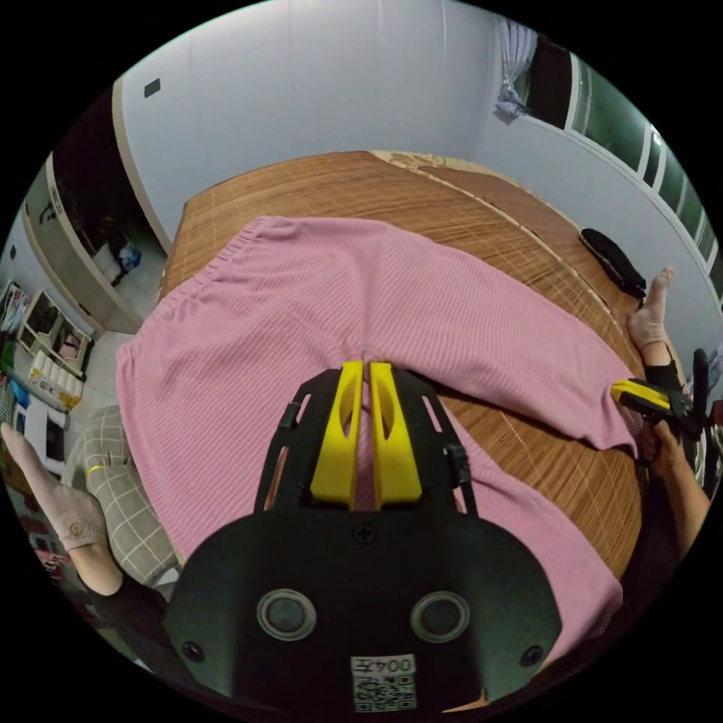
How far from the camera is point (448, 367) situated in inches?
7.56

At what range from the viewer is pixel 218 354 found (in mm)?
194

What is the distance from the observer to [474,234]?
14.37 inches

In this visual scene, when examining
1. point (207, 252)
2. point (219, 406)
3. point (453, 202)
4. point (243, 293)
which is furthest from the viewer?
point (453, 202)

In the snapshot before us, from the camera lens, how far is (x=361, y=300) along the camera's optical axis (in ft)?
0.80

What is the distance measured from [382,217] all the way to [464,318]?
0.30m

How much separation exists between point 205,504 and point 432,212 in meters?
0.64

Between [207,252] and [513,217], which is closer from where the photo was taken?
[207,252]

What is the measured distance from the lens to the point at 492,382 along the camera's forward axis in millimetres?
190

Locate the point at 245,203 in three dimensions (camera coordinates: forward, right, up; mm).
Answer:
(436, -342, 472)

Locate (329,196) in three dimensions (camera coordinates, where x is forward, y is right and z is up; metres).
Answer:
(0.434, -0.092, 0.445)

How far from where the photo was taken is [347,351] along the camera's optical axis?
0.677 feet

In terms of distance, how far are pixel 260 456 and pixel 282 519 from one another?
14.0 centimetres

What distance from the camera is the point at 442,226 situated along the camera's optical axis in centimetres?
36.9

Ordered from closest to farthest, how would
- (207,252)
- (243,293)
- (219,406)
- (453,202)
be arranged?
(219,406), (243,293), (207,252), (453,202)

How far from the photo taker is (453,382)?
0.640ft

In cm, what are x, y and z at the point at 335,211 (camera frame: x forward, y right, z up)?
(38.7, -6.5, 34.6)

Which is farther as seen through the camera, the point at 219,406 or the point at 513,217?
the point at 513,217

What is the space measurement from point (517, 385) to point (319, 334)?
0.21 metres

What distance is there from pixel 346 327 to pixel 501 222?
0.56m

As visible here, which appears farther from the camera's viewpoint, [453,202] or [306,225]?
[453,202]

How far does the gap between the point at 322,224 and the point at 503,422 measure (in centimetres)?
37.8

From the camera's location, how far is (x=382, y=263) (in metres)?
0.27
